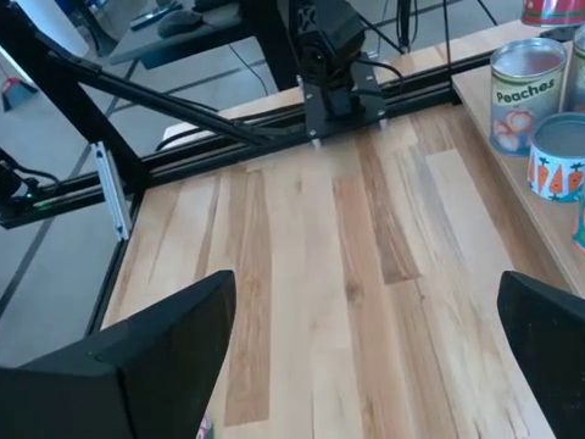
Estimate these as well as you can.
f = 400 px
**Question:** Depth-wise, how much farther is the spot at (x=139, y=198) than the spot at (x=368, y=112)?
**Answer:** 107 millimetres.

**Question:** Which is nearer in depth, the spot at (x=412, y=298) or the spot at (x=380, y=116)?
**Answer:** The spot at (x=412, y=298).

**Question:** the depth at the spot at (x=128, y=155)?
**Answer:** 657 millimetres.

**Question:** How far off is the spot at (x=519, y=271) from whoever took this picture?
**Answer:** 374 millimetres.

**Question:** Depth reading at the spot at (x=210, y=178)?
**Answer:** 664 millimetres.

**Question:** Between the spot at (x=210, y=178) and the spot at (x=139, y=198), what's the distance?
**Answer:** 131 millimetres.

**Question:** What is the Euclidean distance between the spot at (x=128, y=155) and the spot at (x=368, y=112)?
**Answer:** 385 millimetres.

